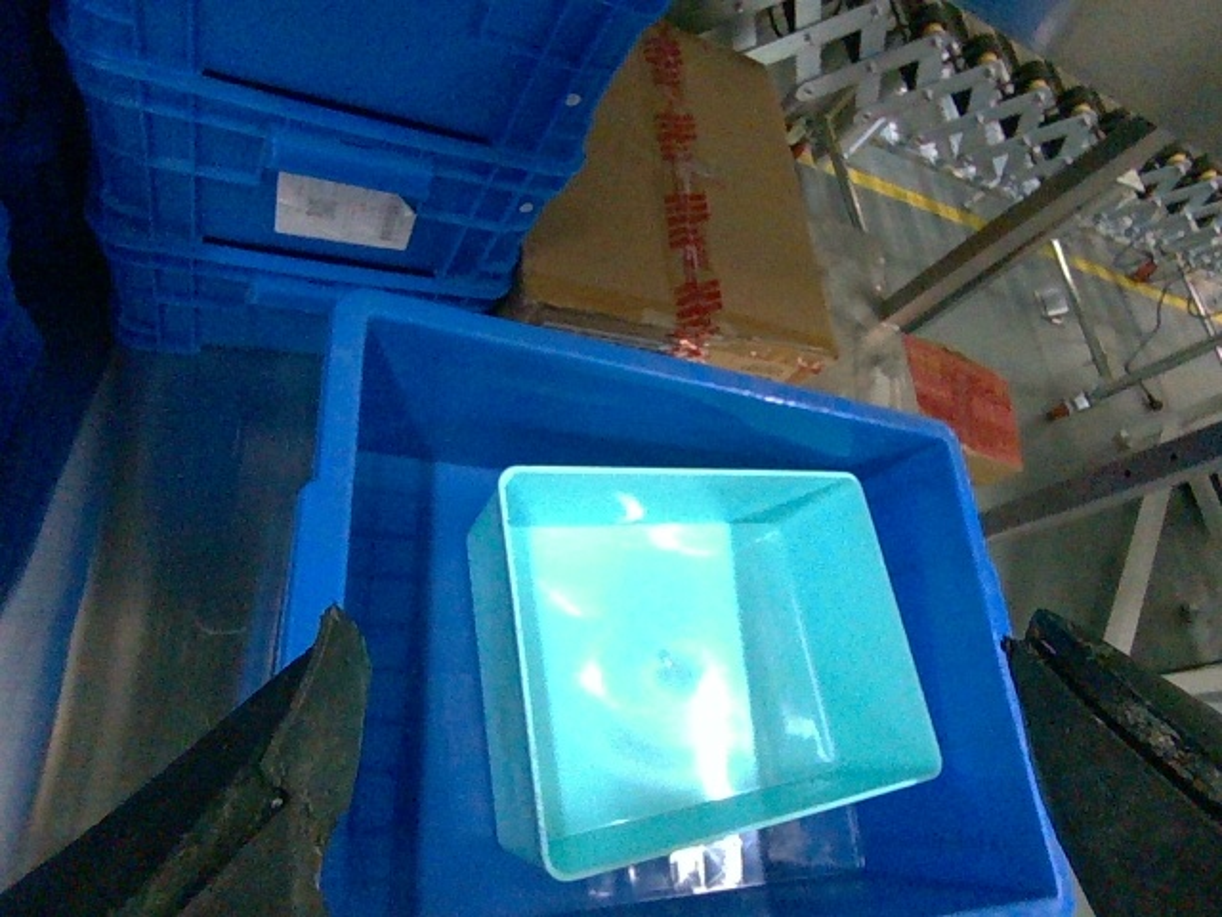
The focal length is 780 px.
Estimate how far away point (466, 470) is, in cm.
58.5
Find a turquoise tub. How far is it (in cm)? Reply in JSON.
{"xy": [697, 660], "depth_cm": 62.8}
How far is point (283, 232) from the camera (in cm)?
56.6
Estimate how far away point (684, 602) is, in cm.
64.0
